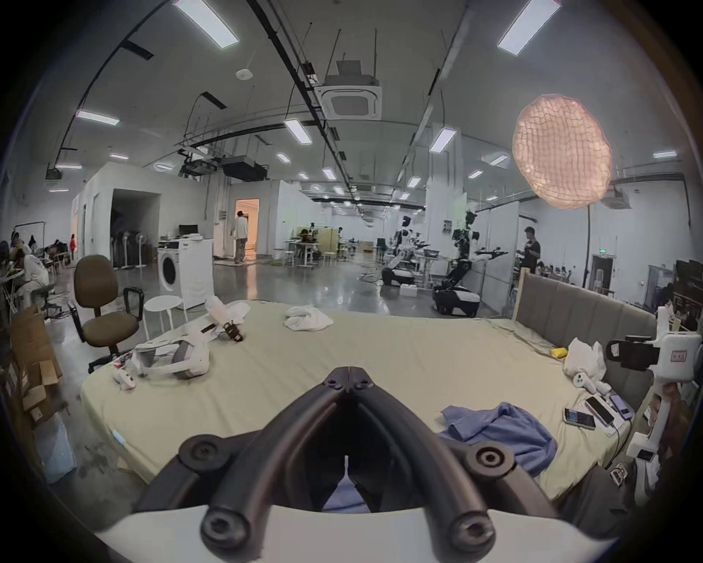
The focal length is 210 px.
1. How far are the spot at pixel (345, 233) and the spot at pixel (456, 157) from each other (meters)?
Approximately 4.85 m
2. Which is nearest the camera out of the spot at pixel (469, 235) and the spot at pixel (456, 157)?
The spot at pixel (469, 235)
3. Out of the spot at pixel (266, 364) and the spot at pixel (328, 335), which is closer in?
The spot at pixel (266, 364)
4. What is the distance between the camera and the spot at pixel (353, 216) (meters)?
Approximately 7.69 m
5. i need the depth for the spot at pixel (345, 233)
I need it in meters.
Approximately 7.78 m
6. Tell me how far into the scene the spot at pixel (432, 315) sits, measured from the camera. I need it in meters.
Approximately 2.72 m
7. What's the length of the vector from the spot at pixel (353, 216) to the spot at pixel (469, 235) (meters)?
Approximately 5.70 m
